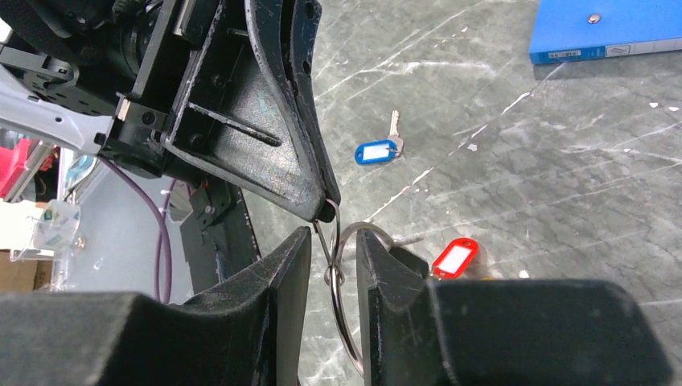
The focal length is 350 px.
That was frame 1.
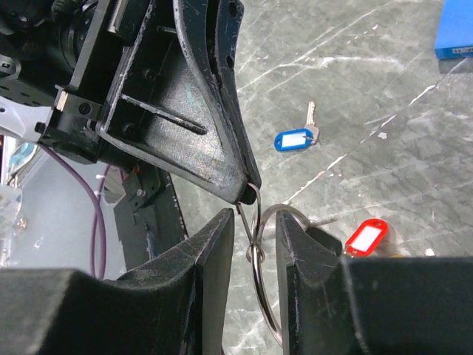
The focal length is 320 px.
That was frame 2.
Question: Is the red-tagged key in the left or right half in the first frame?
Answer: right

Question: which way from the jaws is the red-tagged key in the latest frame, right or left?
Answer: right

